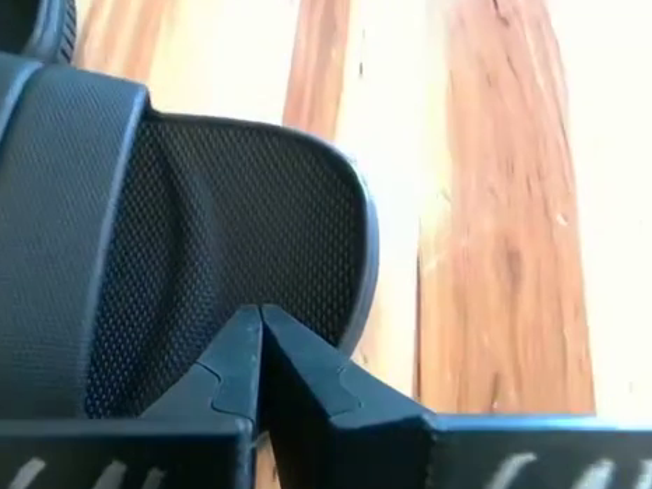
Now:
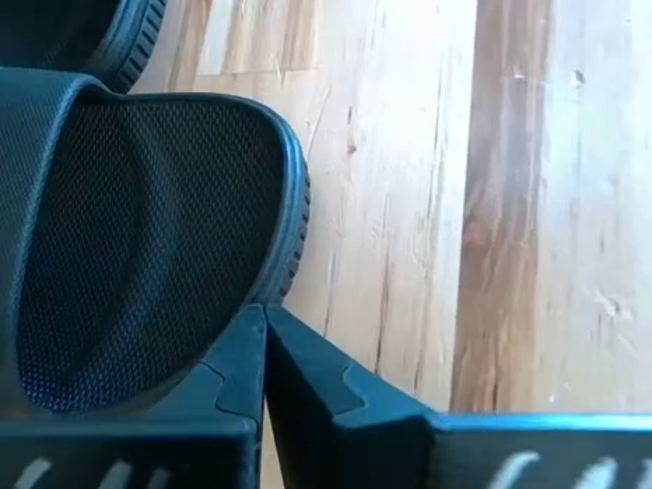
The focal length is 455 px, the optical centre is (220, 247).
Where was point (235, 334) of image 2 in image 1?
on the gripper
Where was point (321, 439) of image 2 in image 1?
on the gripper
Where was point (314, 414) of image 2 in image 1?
on the gripper
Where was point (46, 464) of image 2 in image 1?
on the gripper
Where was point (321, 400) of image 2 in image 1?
on the gripper
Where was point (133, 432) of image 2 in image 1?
on the gripper
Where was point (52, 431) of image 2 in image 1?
on the gripper
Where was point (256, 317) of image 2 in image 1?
on the gripper
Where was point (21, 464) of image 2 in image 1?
on the gripper
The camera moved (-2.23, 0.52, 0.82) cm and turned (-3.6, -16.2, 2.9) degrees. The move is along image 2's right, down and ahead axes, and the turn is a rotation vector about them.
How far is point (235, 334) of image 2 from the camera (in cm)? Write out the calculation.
Same point in image 1: it moves with the camera, so can't triangulate
Depth by eye: about 8.7 cm
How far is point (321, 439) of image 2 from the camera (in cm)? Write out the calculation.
Same point in image 1: it moves with the camera, so can't triangulate
Depth by eye: about 6.2 cm
